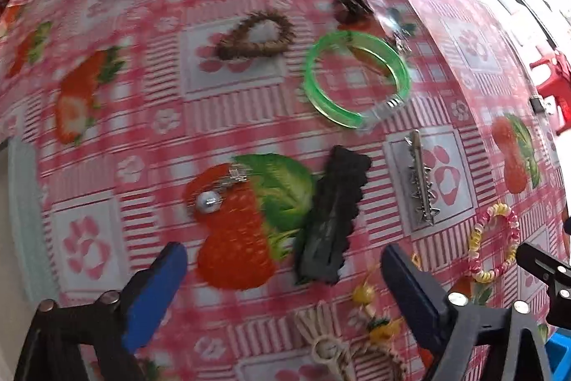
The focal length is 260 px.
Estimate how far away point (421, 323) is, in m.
0.072
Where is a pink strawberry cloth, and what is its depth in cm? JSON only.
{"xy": [174, 113], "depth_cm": 15.8}
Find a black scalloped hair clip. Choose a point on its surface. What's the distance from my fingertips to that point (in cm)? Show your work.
Where the fingertips would meet: at (281, 240), depth ≈ 13.1 cm
Black scalloped hair clip: at (321, 241), depth ≈ 14.3 cm
Ahead = object depth - fingertip depth = 14.3 - 13.1 = 1.2 cm
Right of the fingertips ≈ 2.3 cm
Down from the fingertips ≈ 0.4 cm
Total distance = sqrt(ahead^2 + right^2 + down^2) = sqrt(1.2^2 + 2.3^2 + 0.4^2) = 2.6 cm
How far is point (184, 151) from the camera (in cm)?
15.4
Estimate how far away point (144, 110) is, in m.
0.157
